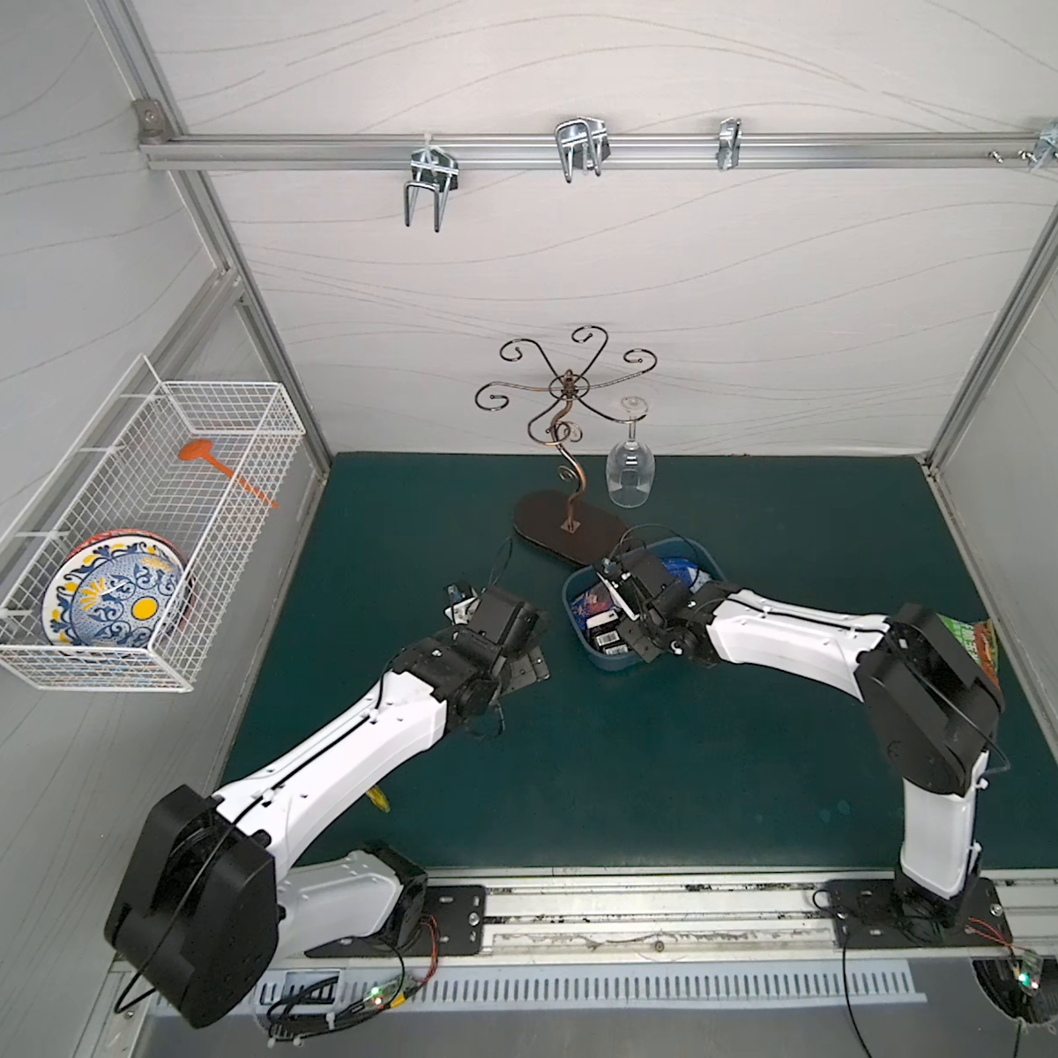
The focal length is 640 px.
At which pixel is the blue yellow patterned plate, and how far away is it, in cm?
(112, 589), 63.2 cm
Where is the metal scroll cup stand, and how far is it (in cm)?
(573, 525), 111.1 cm
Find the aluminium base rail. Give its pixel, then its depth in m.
(564, 914), 0.762 m
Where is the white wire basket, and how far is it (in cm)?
(131, 560), 63.1 cm
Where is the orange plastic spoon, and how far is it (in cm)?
(198, 449), 79.4 cm
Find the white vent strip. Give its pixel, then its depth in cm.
(465, 986), 71.5 cm
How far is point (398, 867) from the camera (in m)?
0.658
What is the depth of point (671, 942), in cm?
74.2
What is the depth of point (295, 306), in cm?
100.6
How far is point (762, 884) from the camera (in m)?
0.789
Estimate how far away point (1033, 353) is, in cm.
101.1
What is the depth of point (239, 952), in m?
0.408
